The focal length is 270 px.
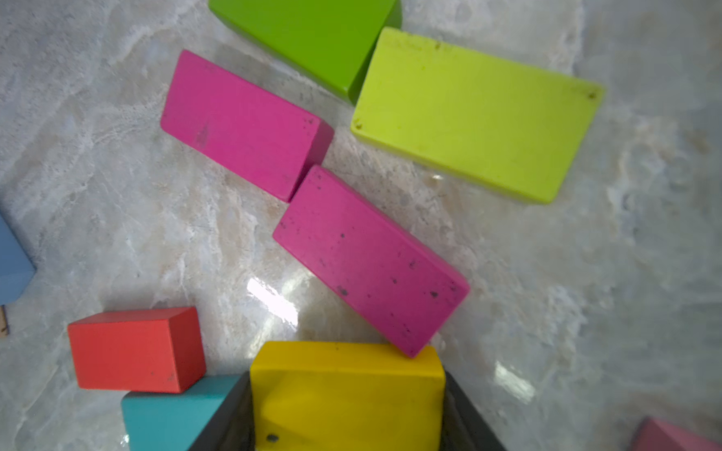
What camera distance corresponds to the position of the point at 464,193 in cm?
9.5

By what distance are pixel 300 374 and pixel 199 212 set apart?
0.080m

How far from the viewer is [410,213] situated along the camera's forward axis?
100 millimetres

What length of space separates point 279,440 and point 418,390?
1.58 inches

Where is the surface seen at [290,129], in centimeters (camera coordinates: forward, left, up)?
(9.2, 2.4, 3.0)

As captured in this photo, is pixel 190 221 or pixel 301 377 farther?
pixel 190 221

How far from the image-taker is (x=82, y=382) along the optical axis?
12.0 centimetres

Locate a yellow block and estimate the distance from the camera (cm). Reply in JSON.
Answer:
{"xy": [348, 408], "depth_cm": 8.3}

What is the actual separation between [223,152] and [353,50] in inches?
2.18

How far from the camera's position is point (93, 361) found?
11.7cm

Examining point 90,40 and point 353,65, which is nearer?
point 353,65

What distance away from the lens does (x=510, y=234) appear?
9.3cm

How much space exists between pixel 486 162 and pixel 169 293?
0.141 metres

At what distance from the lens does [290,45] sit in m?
0.090

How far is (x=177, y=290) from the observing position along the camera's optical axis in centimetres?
12.3

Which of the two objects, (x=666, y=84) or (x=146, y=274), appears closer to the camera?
(x=666, y=84)

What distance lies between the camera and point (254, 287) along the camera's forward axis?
11.5 cm

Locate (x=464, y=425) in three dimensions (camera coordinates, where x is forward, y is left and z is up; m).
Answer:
(0.065, -0.024, -0.044)
